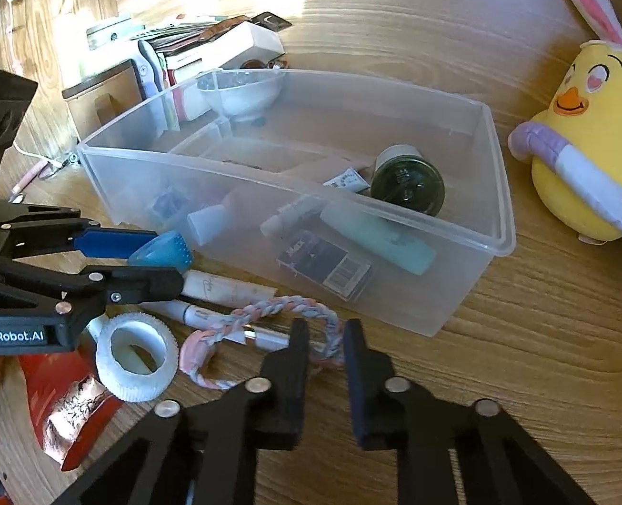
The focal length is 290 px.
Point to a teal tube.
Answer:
[386, 245]

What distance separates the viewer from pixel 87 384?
95mm

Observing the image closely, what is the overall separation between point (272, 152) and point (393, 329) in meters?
0.193

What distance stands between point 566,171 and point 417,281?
0.133 metres

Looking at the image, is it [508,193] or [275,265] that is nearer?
[508,193]

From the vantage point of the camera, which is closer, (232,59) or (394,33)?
(394,33)

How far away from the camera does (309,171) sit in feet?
0.703

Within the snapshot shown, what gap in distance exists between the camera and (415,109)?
0.196 meters

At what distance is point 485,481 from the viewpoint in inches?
1.62

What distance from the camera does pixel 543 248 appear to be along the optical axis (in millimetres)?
169

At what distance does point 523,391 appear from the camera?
10.8 centimetres

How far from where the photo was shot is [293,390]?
77mm

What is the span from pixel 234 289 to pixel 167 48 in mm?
289

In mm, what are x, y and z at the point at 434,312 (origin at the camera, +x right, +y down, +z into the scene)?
(54, 27, 120)

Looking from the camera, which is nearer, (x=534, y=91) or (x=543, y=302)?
(x=543, y=302)

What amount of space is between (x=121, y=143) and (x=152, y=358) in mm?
164

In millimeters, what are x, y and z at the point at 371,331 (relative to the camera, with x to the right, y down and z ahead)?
(30, 39, 141)

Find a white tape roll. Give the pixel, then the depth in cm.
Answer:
[135, 357], 11.3 cm

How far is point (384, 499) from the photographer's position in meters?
0.086
